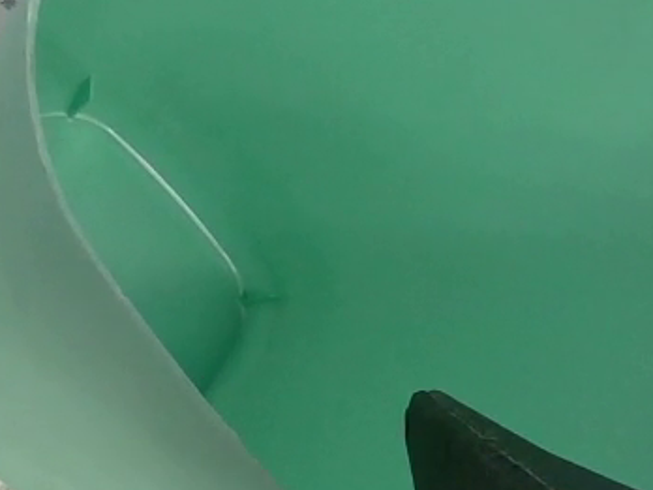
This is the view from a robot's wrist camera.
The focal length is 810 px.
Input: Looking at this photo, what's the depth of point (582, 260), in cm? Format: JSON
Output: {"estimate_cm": 30.0}
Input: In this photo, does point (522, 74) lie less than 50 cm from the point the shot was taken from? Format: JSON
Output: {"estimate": true}
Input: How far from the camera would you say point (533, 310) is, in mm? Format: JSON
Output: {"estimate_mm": 305}
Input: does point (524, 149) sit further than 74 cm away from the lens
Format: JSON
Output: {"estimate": false}
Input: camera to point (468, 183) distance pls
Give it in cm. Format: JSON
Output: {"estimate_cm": 32.8}
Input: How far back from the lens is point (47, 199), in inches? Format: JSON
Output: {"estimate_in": 5.3}
